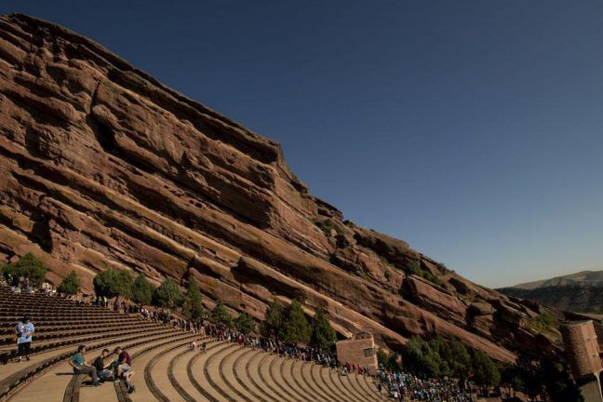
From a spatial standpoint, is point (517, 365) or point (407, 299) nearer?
point (517, 365)

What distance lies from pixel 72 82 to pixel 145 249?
25379 millimetres

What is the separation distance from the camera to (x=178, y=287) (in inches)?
1727

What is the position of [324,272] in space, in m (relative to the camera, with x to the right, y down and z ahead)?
(3.05, 9.62, 50.52)

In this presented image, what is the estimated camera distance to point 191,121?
55.3 metres

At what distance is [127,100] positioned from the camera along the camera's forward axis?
2042 inches

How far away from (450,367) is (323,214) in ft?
126

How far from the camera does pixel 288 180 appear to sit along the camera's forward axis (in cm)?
6359

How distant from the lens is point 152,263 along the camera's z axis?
46.5 meters

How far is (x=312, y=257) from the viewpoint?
51791 millimetres

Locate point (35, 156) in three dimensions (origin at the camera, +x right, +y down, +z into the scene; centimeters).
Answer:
(-3409, -567, 4698)

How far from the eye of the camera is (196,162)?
5291cm

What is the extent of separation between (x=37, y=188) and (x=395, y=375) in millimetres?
46467

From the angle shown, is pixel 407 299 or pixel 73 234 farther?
pixel 407 299

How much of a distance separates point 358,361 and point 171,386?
29.3 m

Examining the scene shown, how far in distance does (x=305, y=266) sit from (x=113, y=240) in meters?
24.6

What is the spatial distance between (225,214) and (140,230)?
1130 centimetres

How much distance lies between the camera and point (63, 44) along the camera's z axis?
169ft

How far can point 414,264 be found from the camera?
202ft

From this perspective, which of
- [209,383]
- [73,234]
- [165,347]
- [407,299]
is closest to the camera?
[209,383]

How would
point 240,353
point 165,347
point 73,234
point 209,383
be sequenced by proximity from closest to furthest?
1. point 209,383
2. point 165,347
3. point 240,353
4. point 73,234

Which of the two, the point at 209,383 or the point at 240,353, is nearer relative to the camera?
the point at 209,383

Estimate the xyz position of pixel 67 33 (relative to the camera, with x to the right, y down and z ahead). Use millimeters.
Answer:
(-33391, -23806, 51733)
